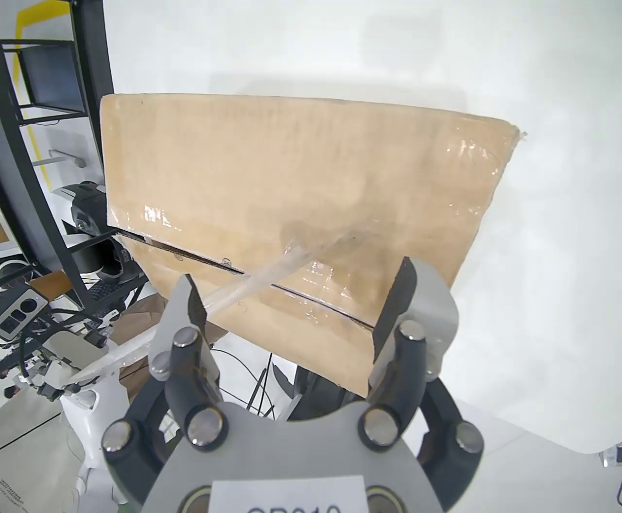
Measured from the camera, pixel 553,281 is 25.4 cm away.
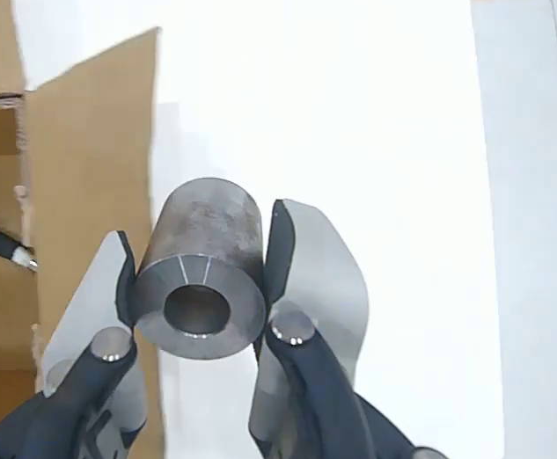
Measured from the camera, pixel 370,163 is 40.9 cm away.
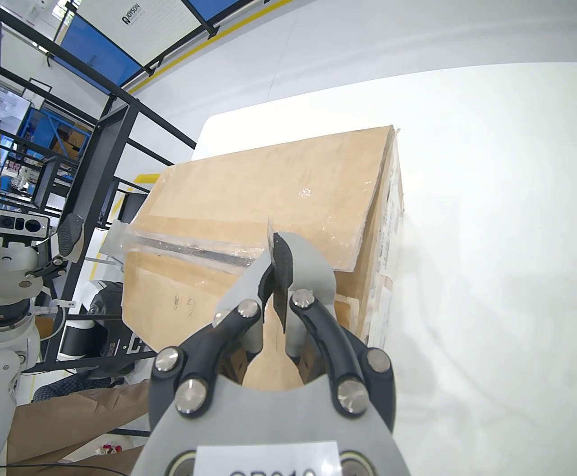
Measured from the camera, pixel 257,23 is 185.3 cm away.
